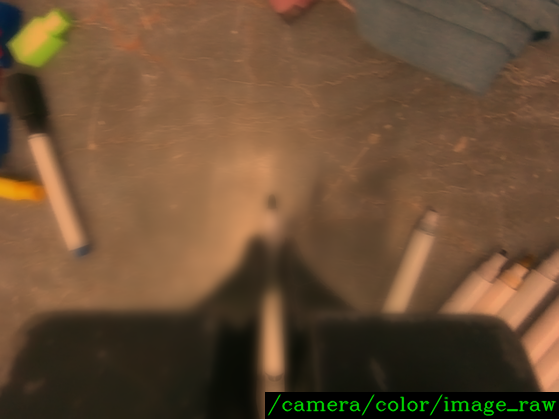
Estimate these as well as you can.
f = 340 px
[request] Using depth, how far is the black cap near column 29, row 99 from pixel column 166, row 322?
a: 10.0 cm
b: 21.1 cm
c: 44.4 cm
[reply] b
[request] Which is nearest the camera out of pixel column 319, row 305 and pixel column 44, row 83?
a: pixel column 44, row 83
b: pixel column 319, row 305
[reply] b
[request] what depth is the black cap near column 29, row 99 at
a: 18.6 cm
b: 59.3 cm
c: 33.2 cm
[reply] a
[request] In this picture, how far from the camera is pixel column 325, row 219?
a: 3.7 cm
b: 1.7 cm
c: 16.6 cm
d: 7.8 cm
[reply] c
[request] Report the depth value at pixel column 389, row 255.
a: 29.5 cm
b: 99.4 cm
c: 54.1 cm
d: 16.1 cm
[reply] d
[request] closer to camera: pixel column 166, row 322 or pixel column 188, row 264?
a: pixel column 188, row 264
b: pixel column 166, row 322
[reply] b
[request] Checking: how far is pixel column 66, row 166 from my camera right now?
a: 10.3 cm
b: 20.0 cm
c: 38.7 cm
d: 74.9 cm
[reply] b
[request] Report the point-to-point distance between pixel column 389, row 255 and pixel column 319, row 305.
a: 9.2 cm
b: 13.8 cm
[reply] a
